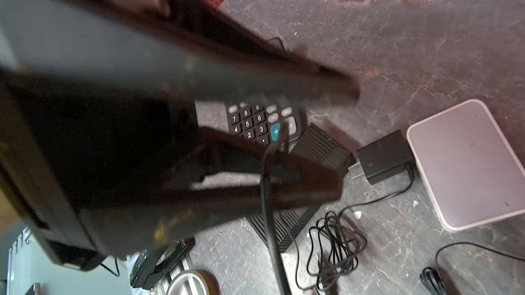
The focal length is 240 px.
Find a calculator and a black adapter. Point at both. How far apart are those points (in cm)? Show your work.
Calculator: pixel (264, 122), depth: about 34.8 cm
Black adapter: pixel (387, 158), depth: about 24.7 cm
Difference in the image plane: about 14.9 cm
Depth difference = 34.8 - 24.7 = 10.1 cm
Straight-line distance = sqrt(difference in the image plane^2 + depth difference^2) = sqrt(14.9^2 + 10.1^2) = 18.0 cm
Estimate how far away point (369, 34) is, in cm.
32.4
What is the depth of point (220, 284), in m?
0.334
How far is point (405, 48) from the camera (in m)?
0.296
